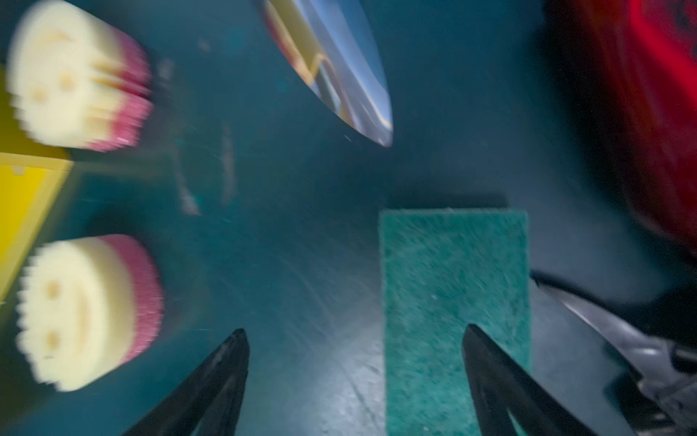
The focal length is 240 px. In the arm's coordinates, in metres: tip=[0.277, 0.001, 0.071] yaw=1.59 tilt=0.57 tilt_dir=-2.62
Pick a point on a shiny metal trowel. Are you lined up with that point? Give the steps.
Shiny metal trowel: at (320, 31)
Going straight down, the gripper lands at: (376, 287)
Offset right in the image ~ -0.031 m
Offset up in the image ~ 0.149 m
Image right, in the arm's axes = (cos(yaw), sin(yaw)) = (cos(1.59), sin(1.59)) = (-0.019, 1.000)
Image up, in the arm's axes = (-sin(yaw), cos(yaw)) = (-1.000, -0.019)
Move = offset right * image right + offset up * image up = -0.031 * (-0.019, 1.000) + 0.149 * (-1.000, -0.019) = (-0.148, -0.034) m
New position = tip + move = (0.277, 0.001) + (-0.148, -0.034) = (0.129, -0.033) m
Distance to move = sqrt((-0.148)**2 + (-0.034)**2) = 0.152 m
Lined up (within 0.02 m)? 0.152 >= 0.02, so no
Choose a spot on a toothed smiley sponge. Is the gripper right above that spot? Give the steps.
Toothed smiley sponge: at (90, 294)
Going straight down, the gripper lands at: (376, 287)
Offset right in the image ~ -0.192 m
Offset up in the image ~ -0.008 m
Image right, in the arm's axes = (cos(yaw), sin(yaw)) = (cos(1.59), sin(1.59)) = (-0.019, 1.000)
Image up, in the arm's axes = (-sin(yaw), cos(yaw)) = (-1.000, -0.019)
Move = offset right * image right + offset up * image up = -0.192 * (-0.019, 1.000) + (-0.008) * (-1.000, -0.019) = (0.012, -0.192) m
New position = tip + move = (0.277, 0.001) + (0.012, -0.192) = (0.289, -0.191) m
Distance to move = sqrt(0.012**2 + (-0.192)**2) = 0.192 m
Lined up (within 0.02 m)? 0.192 >= 0.02, so no
